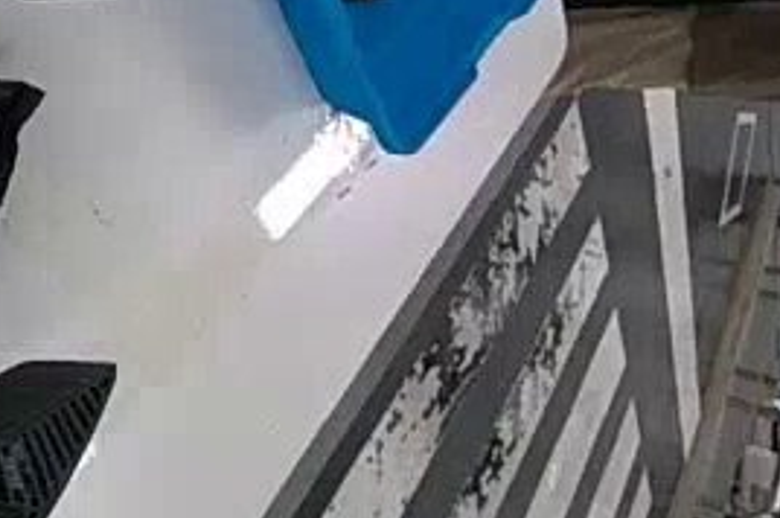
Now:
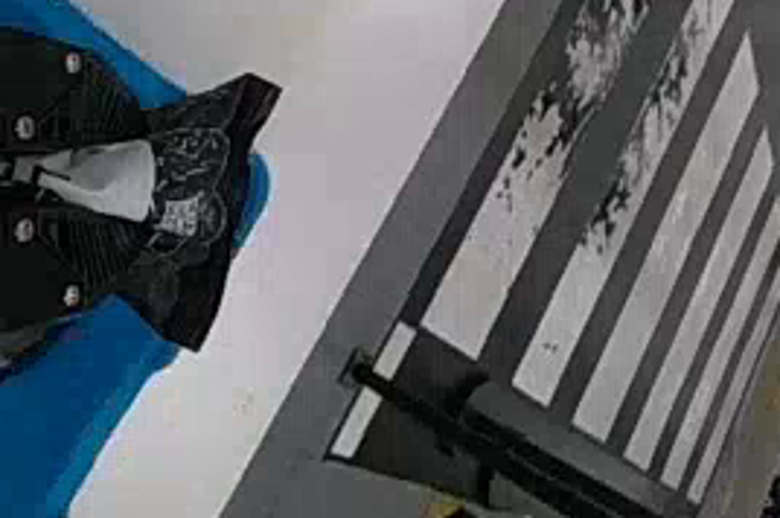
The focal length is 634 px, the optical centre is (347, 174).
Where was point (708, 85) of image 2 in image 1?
[580, 356]
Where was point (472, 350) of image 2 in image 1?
out of view
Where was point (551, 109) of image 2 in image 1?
[431, 371]
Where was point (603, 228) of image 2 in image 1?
[475, 501]
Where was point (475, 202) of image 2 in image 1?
[343, 467]
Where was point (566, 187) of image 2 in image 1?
[439, 455]
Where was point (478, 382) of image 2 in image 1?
out of view
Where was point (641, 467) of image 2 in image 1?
out of view
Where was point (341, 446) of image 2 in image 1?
out of view
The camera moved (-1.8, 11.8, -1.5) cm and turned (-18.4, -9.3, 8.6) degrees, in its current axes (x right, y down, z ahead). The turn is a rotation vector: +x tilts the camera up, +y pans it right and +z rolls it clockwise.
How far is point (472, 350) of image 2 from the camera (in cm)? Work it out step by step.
Match in image 1: out of view, so can't triangulate
Estimated depth ≈ 215.6 cm
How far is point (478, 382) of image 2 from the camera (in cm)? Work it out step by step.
Match in image 1: out of view, so can't triangulate
Estimated depth ≈ 223.9 cm
